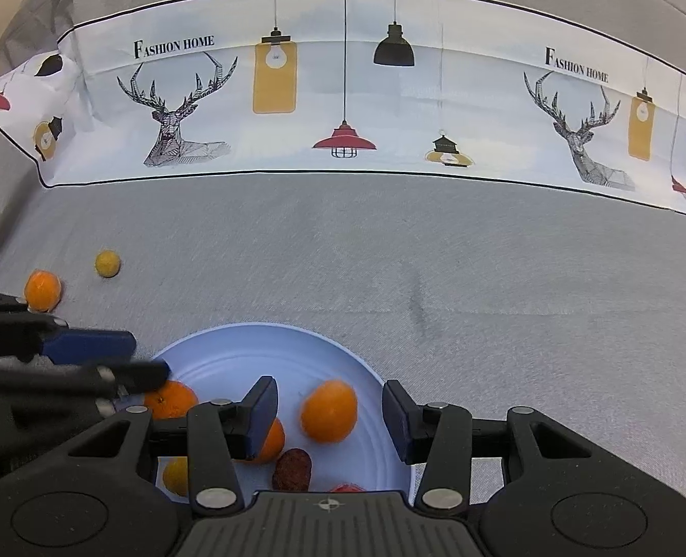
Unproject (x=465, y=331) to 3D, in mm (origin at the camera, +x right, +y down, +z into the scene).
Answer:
(99, 42, 296)

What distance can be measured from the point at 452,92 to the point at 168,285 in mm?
457

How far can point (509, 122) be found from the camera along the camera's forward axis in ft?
1.672

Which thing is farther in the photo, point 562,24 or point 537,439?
point 562,24

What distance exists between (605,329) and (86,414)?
1.266 ft

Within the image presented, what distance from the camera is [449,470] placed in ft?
0.217

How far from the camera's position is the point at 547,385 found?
26.1cm

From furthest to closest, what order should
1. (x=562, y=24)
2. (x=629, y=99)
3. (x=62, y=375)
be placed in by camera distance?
(x=629, y=99), (x=562, y=24), (x=62, y=375)

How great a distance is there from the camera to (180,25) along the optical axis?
1.451 feet

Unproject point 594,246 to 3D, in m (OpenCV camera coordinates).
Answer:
(0.293, -0.040, 0.376)

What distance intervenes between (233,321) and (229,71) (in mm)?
398

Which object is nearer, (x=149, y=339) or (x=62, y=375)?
(x=62, y=375)

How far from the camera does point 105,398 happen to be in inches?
4.83

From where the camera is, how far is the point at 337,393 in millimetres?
228

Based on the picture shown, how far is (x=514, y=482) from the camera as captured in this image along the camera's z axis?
57mm

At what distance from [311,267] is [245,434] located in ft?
0.835

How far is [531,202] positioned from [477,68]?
0.225 meters

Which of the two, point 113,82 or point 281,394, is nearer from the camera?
point 281,394

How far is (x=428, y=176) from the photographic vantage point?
449 mm

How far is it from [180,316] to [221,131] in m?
0.318

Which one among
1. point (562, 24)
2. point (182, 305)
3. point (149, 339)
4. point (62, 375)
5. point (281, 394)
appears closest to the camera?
point (62, 375)

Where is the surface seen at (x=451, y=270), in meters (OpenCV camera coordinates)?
(0.100, -0.008, 0.342)

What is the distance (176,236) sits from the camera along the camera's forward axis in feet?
1.218
